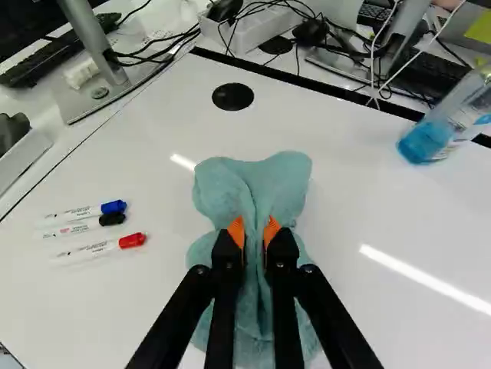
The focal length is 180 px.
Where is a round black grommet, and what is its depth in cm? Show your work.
Position in the image: (232, 97)
Opposite edges: (212, 96), (254, 96)
Span in the image = 254 - 212 = 42 px
Actual span: about 9.0 cm
Depth = focal length * actual span / span in the image = 180 * 9.0 / 42 = 38.6 cm
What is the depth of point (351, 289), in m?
0.229
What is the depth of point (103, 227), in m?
0.261
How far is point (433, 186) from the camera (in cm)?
29.5
